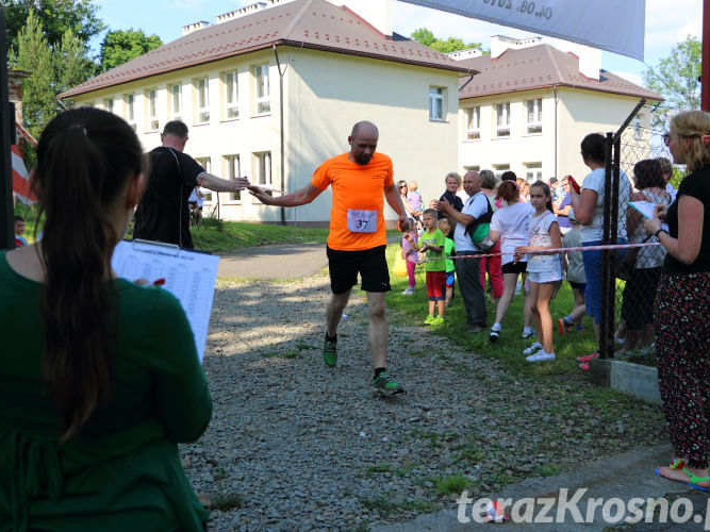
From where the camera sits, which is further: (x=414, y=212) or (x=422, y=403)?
(x=414, y=212)

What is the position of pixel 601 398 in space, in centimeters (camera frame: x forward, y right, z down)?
(584, 199, 107)

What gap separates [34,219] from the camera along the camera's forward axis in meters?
1.49

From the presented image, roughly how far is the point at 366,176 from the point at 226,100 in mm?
26617

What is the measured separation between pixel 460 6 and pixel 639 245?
101 inches

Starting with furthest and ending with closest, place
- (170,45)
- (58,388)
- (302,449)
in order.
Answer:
1. (170,45)
2. (302,449)
3. (58,388)

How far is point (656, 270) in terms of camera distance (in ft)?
21.9

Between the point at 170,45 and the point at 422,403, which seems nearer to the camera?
the point at 422,403

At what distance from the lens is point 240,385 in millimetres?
6470

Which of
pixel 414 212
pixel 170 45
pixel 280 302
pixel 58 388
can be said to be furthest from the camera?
pixel 170 45

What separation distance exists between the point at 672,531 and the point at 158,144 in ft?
105

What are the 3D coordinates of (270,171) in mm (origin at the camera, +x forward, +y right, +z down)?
(29767, -3477, -3894)

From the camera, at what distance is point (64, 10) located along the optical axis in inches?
2125

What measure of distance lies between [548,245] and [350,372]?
2376mm

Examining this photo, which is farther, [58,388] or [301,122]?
[301,122]

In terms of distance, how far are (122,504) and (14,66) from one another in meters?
46.9

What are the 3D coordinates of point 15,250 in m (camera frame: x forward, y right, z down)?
(1.51, -0.72, -0.03)

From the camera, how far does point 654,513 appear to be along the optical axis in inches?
151

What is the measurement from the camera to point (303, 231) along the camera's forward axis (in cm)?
2518

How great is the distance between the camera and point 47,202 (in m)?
1.41

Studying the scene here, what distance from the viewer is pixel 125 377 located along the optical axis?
4.74ft

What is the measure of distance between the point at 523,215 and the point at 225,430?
4470 mm

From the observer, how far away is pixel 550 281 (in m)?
7.04
